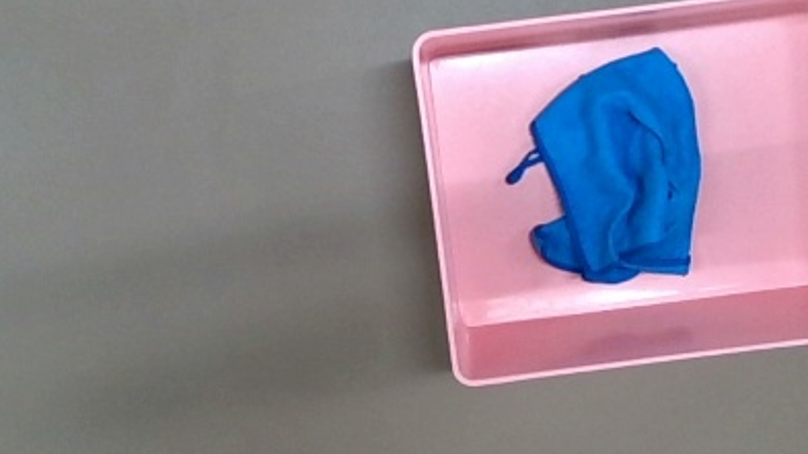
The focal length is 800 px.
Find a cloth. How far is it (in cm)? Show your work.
Location: (615, 134)
Edges: (591, 73), (616, 281)
Span in the image = sqrt((616 - 591)^2 + (281 - 73)^2) = 209 px
True span ≈ 15.9 cm
Depth = focal length * true span / span in the image = 800 * 15.9 / 209 = 60.9 cm
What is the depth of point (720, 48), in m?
0.603
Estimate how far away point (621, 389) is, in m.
0.647
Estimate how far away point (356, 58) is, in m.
0.607
